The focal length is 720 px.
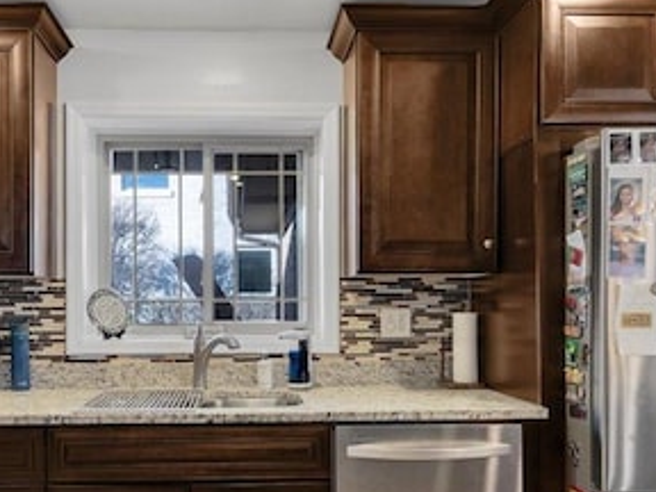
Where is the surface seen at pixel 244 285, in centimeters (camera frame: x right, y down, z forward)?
(-38, 18, 322)

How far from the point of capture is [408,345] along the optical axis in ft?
10.2

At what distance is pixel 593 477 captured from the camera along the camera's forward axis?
224 centimetres

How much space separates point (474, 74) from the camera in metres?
2.89

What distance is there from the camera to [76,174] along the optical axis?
2.98 meters

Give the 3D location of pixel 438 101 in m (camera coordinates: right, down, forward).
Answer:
(0.41, -0.54, 2.87)

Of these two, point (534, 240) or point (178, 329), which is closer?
point (534, 240)

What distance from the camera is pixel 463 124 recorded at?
287 cm

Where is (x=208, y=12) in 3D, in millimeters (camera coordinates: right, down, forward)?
(-490, -926, 2941)

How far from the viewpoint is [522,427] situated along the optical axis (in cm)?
240

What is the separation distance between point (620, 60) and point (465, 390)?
4.26 feet

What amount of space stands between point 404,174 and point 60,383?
164 cm

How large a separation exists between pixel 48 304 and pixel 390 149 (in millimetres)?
1535

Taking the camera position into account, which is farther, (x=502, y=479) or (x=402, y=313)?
(x=402, y=313)

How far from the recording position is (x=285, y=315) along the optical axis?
3.23 metres

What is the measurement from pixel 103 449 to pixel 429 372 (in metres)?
1.45

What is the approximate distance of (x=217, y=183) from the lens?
10.7 ft

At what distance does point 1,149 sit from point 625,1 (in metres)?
2.23

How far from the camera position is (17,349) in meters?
2.75

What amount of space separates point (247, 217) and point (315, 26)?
2.80ft

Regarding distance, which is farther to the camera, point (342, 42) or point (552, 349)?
point (342, 42)
